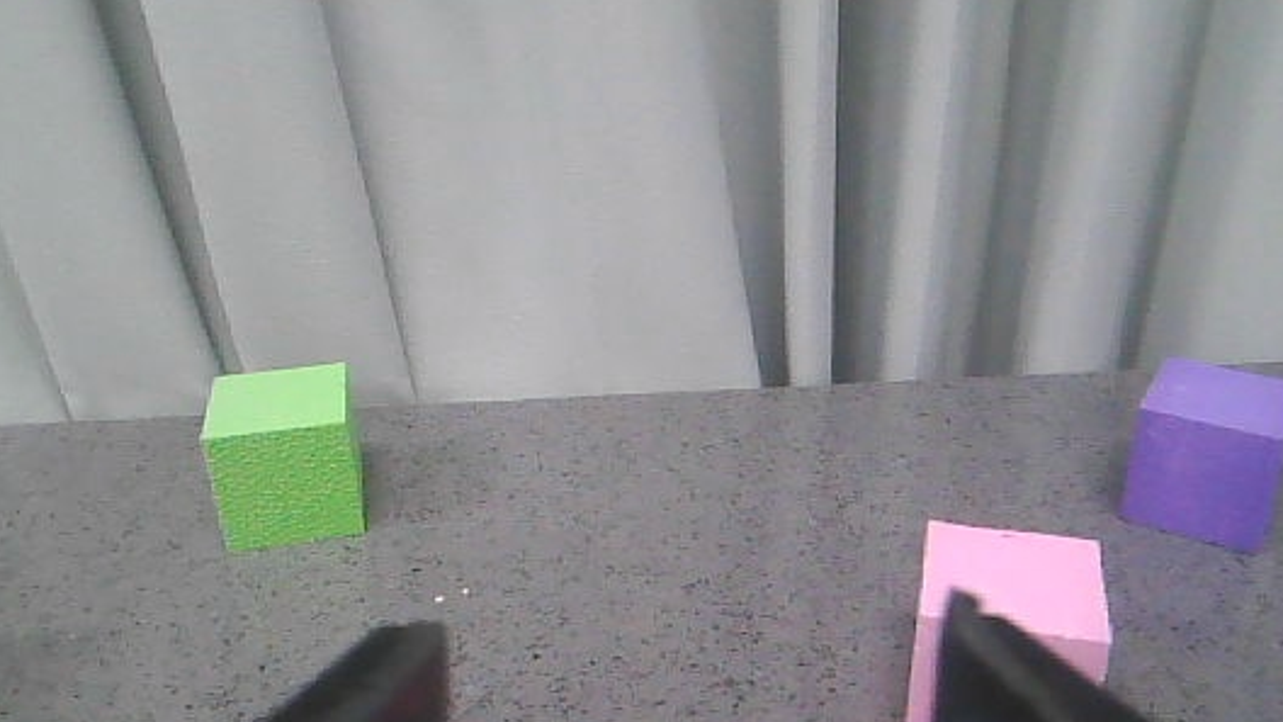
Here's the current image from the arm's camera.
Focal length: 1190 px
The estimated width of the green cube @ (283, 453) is 6.3 cm.
